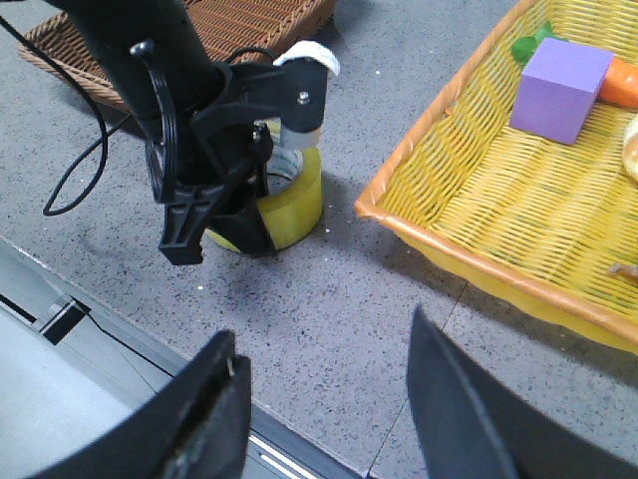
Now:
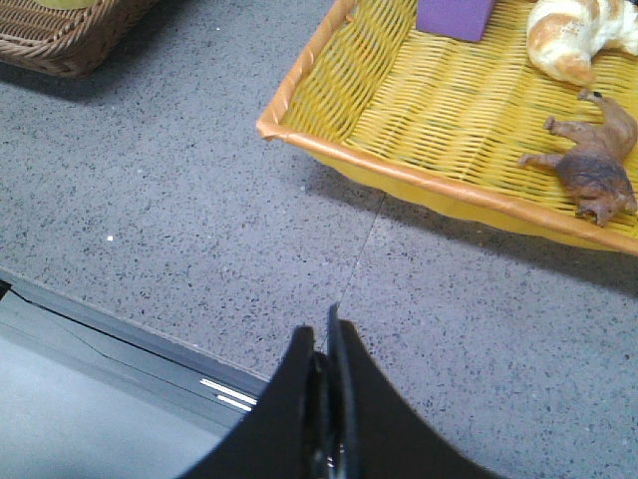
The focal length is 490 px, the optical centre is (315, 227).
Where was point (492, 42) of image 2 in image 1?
[586, 146]
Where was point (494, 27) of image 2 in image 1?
[589, 132]
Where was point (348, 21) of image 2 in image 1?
[447, 114]
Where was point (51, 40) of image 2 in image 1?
hidden
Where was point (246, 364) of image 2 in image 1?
[314, 434]
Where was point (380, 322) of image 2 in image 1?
hidden
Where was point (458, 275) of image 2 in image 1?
[537, 379]
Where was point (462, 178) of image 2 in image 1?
[548, 278]
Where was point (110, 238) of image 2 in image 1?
[200, 287]
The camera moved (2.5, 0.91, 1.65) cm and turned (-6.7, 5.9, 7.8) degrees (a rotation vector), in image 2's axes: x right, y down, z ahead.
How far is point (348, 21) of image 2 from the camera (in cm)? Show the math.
In image 1: (447, 114)
Lens distortion: small
Corrected for the turn = (447, 114) rotated by (6.7, -5.9, -7.8) degrees = (377, 41)
Disparity in x = 377 - 348 = 29 px
Pixels from centre = 377 - 315 = 62 px
Depth = (focal length · move right - pixels from centre · move ahead) / disparity = (490 · 2.5 - 62 · 1.65) / 29 = (1225 - 102.3) / 29 = 1122.7 / 29 = 38.7 cm
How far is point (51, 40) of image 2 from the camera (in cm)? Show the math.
In image 1: hidden, so can't triangulate
Estimated depth ≈ 38.3 cm
